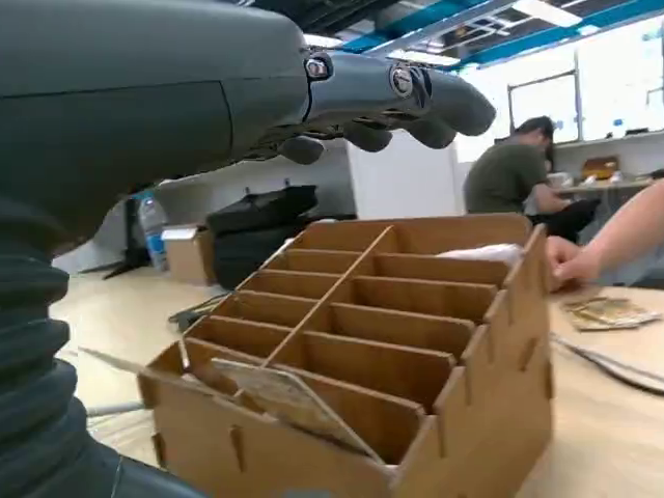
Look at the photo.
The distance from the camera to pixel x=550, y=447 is 25 cm.
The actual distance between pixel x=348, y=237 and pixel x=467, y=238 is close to 9 cm.
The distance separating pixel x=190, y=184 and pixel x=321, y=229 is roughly 84 cm.
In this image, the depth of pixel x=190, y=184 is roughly 111 cm.
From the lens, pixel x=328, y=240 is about 34 cm away.
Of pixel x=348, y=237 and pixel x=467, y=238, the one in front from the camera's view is pixel x=467, y=238.
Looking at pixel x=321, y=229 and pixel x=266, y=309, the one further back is pixel x=321, y=229.
